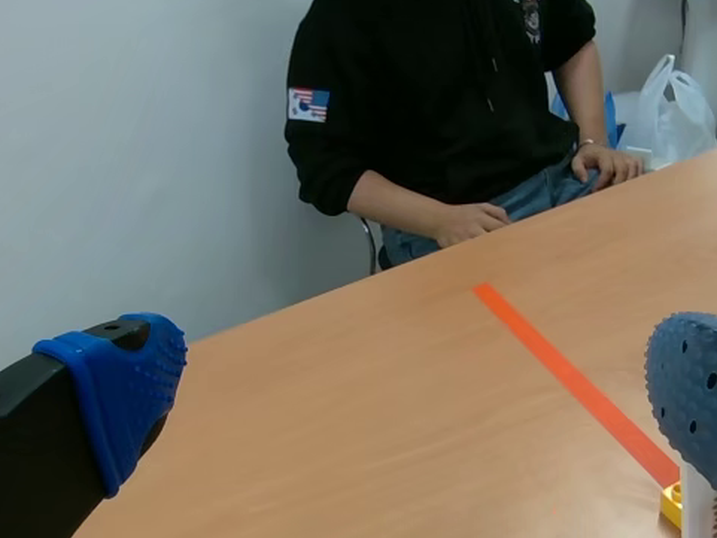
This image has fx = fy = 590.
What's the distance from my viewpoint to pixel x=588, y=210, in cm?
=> about 67.5 cm
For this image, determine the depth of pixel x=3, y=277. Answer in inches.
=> about 33.0 in
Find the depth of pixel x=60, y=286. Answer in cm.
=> about 88.4 cm
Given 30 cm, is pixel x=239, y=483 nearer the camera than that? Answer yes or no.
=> no
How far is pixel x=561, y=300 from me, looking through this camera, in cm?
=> about 55.0 cm
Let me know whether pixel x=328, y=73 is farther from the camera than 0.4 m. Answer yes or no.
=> yes
